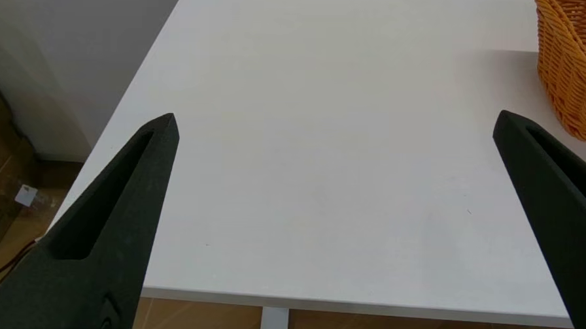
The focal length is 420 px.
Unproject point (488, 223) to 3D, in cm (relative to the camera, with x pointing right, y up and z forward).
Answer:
(15.4, -4.6, 32.7)

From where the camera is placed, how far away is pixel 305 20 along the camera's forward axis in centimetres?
51.9

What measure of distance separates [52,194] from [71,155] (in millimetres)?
121

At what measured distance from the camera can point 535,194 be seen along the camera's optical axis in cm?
10.1

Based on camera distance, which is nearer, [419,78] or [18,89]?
[419,78]

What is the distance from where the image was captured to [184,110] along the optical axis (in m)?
0.41

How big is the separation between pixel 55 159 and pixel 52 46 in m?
0.45

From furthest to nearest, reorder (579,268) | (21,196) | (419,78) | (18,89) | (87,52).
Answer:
(21,196) → (18,89) → (87,52) → (419,78) → (579,268)

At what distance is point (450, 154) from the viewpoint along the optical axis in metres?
0.37

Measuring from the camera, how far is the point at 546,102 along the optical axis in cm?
42.2

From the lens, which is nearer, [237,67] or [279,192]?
[279,192]

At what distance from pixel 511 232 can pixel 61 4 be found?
0.84 m

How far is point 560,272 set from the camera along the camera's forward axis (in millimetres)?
90

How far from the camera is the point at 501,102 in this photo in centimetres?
42.2

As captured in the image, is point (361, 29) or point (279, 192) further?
point (361, 29)

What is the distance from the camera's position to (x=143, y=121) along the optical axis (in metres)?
0.40

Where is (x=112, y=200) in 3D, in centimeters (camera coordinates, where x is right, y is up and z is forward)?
(-3.7, -0.7, 8.8)

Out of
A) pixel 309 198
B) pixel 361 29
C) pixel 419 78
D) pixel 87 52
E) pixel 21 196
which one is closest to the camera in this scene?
pixel 309 198

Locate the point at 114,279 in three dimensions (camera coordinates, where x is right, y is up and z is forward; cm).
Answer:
(-3.1, -2.0, 7.6)

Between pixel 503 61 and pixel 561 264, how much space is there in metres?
0.44

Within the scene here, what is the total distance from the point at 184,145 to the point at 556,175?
327mm

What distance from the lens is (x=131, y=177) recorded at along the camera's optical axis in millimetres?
92

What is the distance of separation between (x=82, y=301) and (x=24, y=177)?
4.261ft
